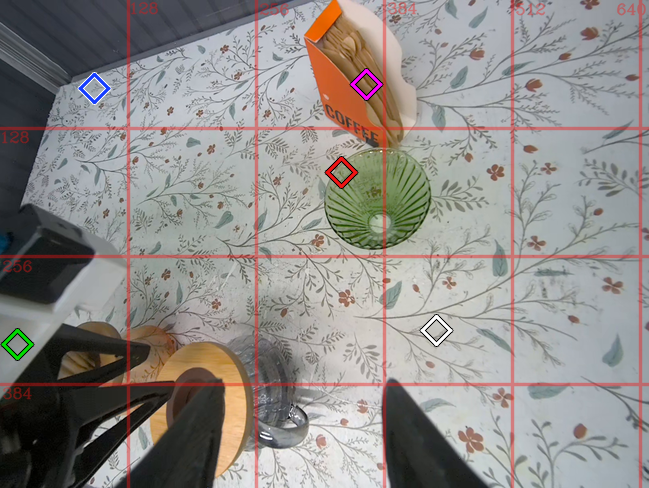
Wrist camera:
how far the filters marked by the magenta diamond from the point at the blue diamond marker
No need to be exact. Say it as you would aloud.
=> Six hundred fifty-eight millimetres.
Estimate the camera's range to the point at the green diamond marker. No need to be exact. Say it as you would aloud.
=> One hundred eleven millimetres.
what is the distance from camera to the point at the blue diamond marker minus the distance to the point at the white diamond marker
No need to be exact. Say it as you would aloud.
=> Two hundred eighty millimetres.
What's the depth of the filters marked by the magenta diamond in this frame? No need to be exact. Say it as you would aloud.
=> Two hundred eighty-seven millimetres.
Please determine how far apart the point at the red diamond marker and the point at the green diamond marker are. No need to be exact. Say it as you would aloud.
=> Two hundred forty-nine millimetres.
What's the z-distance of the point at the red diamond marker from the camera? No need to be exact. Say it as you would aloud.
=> Two hundred seventy-five millimetres.
